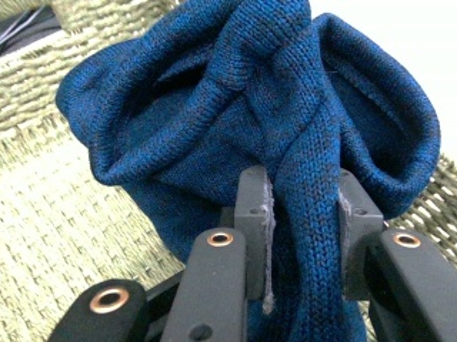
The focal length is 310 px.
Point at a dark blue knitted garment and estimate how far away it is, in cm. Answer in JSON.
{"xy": [250, 121], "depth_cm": 10.0}
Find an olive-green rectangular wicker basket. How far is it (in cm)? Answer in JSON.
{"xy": [27, 214], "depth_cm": 24.7}
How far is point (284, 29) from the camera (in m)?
0.084
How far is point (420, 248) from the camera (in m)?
0.067
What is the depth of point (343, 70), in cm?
11.1
